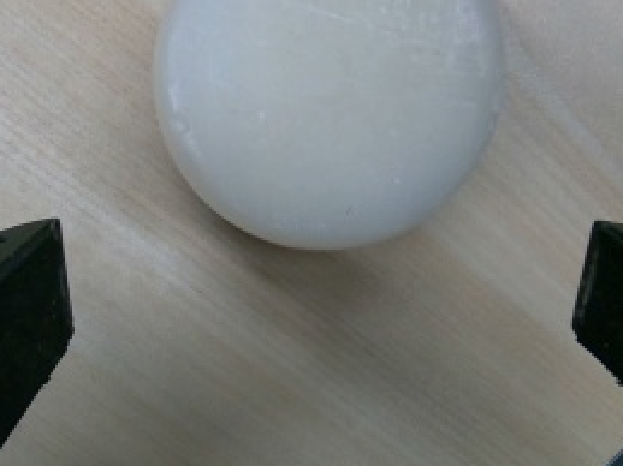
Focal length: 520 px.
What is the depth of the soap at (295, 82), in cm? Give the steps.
Real size: about 6.7 cm
Opposite edges: (155, 82), (501, 82)
Size in pixels = 501 - 155 = 346 px
Distance = focal length * real size / size in pixels = 520 * 6.7 / 346 = 10.1 cm
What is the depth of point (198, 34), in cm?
9.6
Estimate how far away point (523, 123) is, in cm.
13.4
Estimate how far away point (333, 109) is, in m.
0.098
